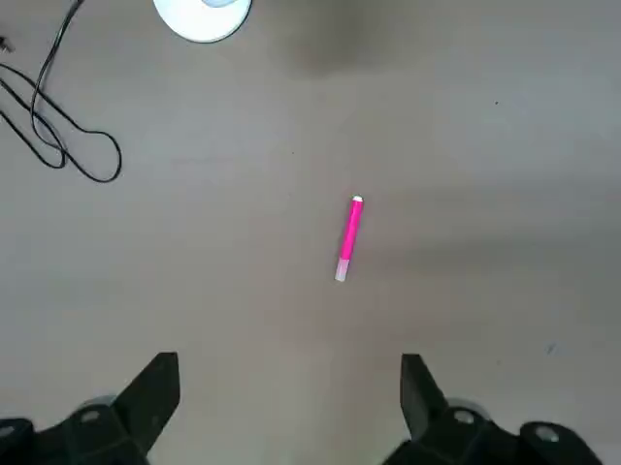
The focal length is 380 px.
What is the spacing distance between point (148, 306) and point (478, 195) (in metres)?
0.546

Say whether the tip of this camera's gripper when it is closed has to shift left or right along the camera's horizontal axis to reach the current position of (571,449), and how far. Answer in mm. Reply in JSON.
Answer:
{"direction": "right", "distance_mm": 66}

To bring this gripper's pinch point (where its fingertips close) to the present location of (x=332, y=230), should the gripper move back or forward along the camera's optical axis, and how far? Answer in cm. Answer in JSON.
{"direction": "forward", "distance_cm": 41.9}

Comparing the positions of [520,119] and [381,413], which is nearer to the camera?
[520,119]

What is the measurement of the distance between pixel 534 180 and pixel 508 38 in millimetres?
203

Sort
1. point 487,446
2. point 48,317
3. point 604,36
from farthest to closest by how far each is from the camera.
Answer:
1. point 48,317
2. point 604,36
3. point 487,446

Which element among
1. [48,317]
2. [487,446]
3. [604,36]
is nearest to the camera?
[487,446]

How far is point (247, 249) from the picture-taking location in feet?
1.925

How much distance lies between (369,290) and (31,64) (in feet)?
1.988

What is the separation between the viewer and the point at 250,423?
644mm

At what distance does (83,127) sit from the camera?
0.563 m

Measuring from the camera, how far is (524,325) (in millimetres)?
593

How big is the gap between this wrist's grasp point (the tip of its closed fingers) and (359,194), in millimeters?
432

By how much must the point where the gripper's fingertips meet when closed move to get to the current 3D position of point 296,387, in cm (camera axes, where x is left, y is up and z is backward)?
(1.8, -19.9, -47.1)

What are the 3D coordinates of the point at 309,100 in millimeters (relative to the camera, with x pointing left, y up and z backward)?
(5, 199, -543)

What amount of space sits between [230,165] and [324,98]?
169 millimetres

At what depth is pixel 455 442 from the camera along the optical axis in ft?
0.281

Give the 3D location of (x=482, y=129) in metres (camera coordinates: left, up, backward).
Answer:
(-0.246, 0.157, -0.540)

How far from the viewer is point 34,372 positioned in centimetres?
64.3

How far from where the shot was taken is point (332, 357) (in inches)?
24.20

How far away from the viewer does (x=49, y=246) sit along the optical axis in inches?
23.60

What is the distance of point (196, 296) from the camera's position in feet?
1.985

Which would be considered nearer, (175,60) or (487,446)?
(487,446)

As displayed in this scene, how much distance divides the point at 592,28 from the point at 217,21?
512 mm

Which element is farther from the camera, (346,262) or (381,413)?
(381,413)

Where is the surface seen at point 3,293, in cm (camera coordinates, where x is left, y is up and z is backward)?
(51.1, -9.2, -61.8)

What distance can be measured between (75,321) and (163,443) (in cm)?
26.3
